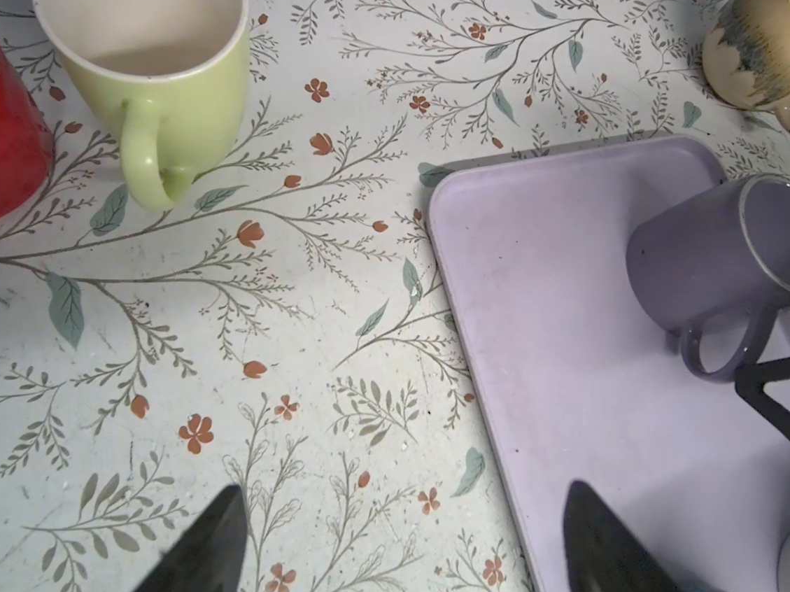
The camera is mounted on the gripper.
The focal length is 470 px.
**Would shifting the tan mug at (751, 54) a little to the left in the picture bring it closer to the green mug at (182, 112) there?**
yes

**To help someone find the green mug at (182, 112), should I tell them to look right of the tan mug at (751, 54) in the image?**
no

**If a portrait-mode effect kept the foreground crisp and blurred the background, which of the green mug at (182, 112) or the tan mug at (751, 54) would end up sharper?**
the green mug

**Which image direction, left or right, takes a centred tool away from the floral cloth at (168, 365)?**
right

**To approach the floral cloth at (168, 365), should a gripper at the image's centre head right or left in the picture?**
left

